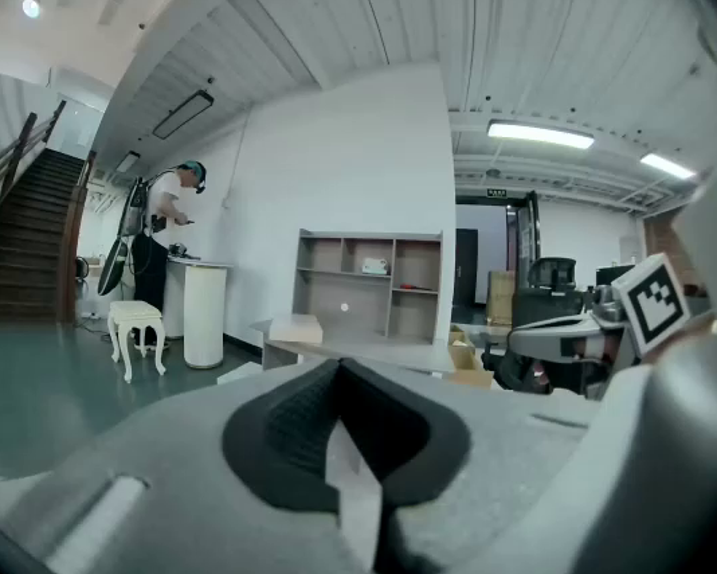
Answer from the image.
Query: What's the depth to the person @ (164, 246)? Round it. Answer in a sentence.
Result: The camera is separated from the person @ (164, 246) by 1.1 metres.
Query: Which of point (493, 374) and point (232, 354) is at the greater distance from the camera? Answer in a sentence.
Result: Seen from the camera, of point (493, 374) and point (232, 354) the further one is point (232, 354).
Query: How far back from the lens is point (316, 113)? Round it. Answer in a sentence.
Result: The camera is separated from point (316, 113) by 1.3 metres.
Query: What's the distance to point (457, 371) from the camera position? Round it. Answer in a sentence.
Result: Looking through the camera, point (457, 371) is about 1.2 metres away.
Query: Point (345, 120) and point (394, 344): which is further from the camera? Answer in a sentence.
Result: Measured from the camera, the farther of point (345, 120) and point (394, 344) is point (345, 120).
